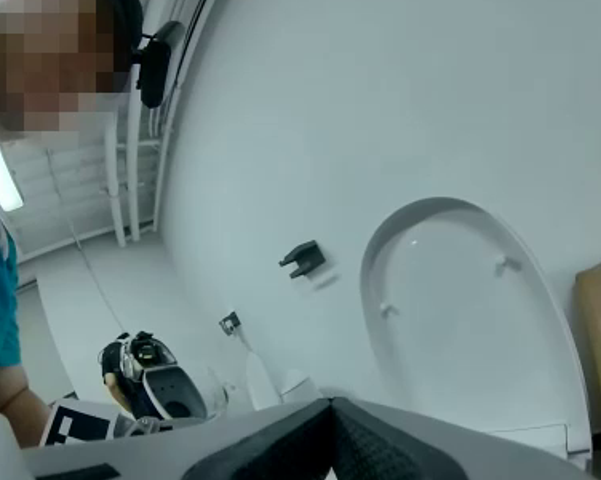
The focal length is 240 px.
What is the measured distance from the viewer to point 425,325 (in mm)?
422

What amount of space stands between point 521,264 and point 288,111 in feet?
3.053

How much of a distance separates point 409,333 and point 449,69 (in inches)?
25.89

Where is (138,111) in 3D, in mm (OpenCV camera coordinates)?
(-1124, -912, 1487)

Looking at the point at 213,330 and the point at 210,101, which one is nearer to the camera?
the point at 210,101

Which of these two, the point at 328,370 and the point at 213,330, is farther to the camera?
the point at 213,330

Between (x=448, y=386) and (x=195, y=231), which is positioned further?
(x=195, y=231)

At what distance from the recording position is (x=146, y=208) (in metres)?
2.633

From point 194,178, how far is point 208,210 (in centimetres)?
28.6

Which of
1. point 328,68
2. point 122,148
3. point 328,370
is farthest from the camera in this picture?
point 122,148

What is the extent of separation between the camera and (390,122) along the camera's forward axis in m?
0.651

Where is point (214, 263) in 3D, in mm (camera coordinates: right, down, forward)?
(-643, 162, 1789)

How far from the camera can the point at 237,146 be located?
1.242 meters

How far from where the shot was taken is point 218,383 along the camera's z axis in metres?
1.882

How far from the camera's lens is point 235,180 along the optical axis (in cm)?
131.6

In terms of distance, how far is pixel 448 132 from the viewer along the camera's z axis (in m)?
0.539

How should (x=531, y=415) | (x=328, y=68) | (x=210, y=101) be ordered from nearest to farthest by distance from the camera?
(x=531, y=415), (x=328, y=68), (x=210, y=101)

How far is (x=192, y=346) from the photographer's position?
2.327 m

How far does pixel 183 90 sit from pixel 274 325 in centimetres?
174.7

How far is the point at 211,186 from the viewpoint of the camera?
5.039 ft

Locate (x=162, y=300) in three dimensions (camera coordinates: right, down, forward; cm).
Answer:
(-155.8, 62.1, 250.2)

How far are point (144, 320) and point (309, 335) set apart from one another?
83.04 inches

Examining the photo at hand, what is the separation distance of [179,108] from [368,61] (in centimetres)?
155.6
